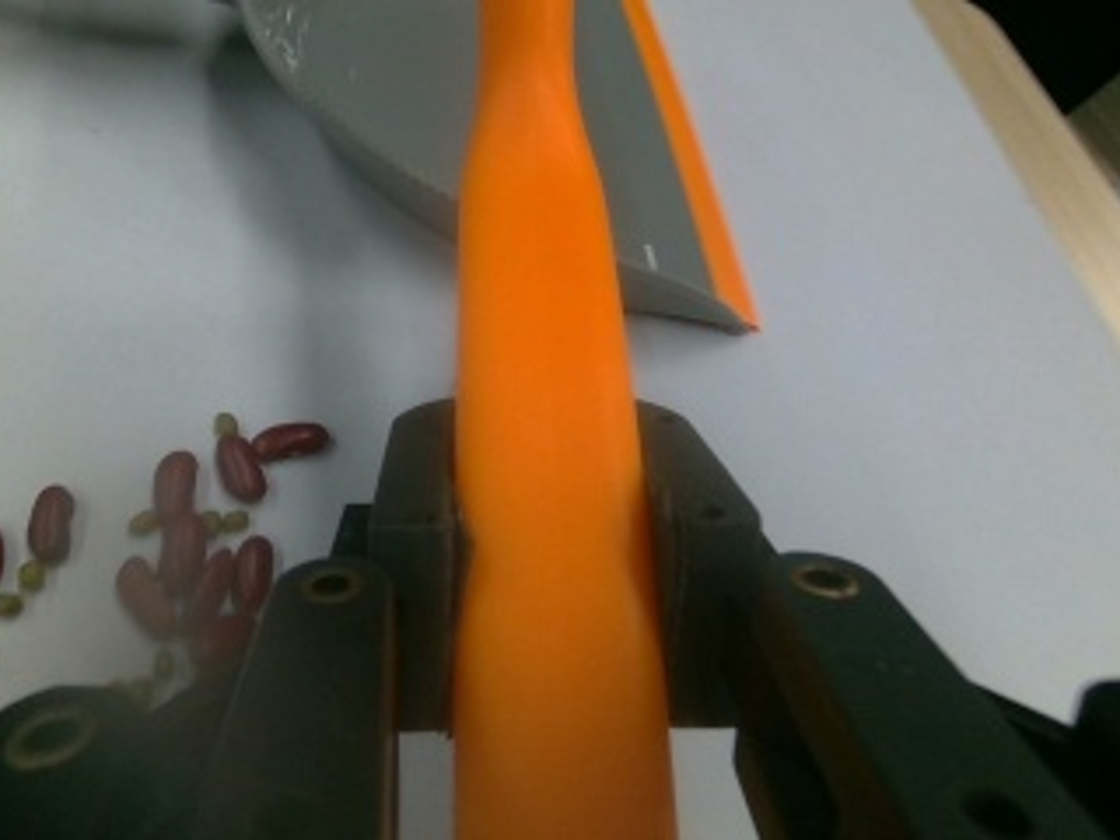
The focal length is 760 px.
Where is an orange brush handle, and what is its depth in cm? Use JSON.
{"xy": [558, 673], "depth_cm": 7.5}
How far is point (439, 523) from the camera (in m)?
0.077
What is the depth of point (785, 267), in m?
0.238
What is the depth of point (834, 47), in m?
0.318
